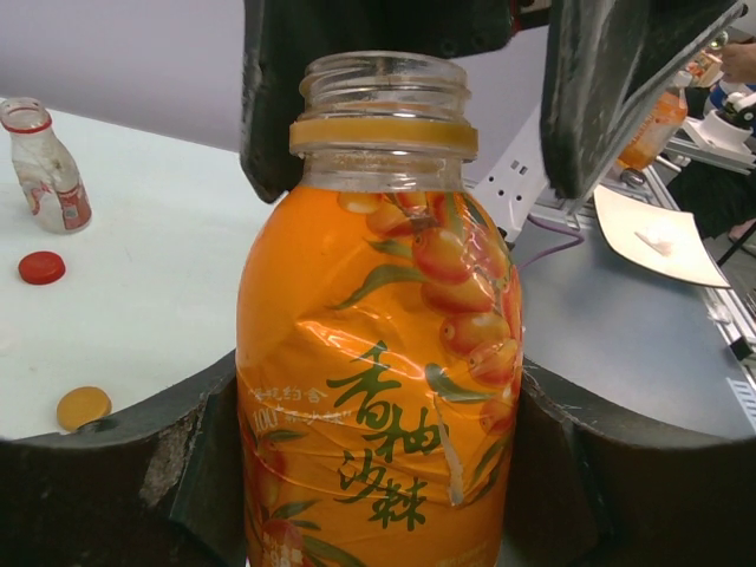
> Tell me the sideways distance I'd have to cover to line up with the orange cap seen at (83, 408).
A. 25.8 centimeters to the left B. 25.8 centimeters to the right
A. 25.8 centimeters to the left
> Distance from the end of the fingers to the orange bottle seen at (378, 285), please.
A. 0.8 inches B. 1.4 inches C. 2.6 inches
C. 2.6 inches
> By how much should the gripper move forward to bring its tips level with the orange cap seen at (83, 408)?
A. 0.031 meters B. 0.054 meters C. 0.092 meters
C. 0.092 meters
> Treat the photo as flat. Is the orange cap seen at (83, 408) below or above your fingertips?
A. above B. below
B. below
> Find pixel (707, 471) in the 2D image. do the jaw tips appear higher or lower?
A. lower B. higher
B. higher
